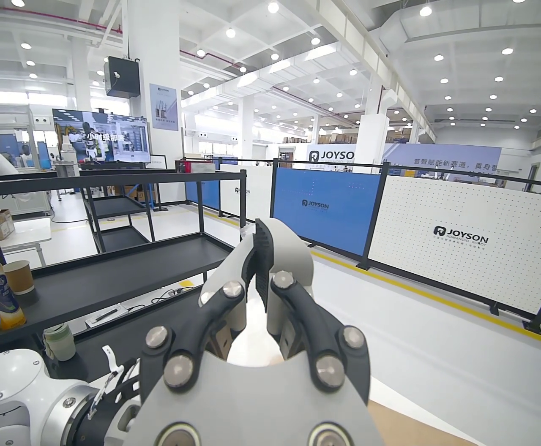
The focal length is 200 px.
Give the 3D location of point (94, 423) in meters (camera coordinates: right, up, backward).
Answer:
(-0.165, -0.199, -0.185)

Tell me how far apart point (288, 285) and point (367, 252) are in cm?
239.2

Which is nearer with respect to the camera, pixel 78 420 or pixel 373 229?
pixel 78 420

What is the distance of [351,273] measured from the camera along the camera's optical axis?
2.18 meters

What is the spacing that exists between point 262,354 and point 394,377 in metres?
1.12

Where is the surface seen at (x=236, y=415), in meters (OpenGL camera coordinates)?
(-0.006, -0.048, -0.049)

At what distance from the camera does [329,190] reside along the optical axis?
91.36 inches

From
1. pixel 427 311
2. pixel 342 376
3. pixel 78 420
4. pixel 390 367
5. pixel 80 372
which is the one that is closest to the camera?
pixel 342 376

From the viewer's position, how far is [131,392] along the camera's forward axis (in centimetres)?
21.6

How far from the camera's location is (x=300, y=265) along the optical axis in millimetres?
99

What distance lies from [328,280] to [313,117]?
17.593 ft

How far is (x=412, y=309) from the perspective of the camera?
5.486 feet

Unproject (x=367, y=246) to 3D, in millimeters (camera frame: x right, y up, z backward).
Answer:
(1117, -259, -2161)

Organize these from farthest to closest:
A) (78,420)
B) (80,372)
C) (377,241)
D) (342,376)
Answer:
(377,241), (80,372), (78,420), (342,376)

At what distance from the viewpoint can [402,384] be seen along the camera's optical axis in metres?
1.10

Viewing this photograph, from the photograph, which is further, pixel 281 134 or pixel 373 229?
pixel 281 134

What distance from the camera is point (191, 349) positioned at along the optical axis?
62mm

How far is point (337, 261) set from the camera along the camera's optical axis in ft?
7.87

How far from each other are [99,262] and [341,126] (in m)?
6.58

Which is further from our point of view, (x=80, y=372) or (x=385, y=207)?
(x=385, y=207)

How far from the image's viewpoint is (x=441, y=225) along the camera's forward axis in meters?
1.75

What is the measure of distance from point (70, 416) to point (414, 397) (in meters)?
1.53

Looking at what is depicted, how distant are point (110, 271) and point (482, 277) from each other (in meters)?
2.57
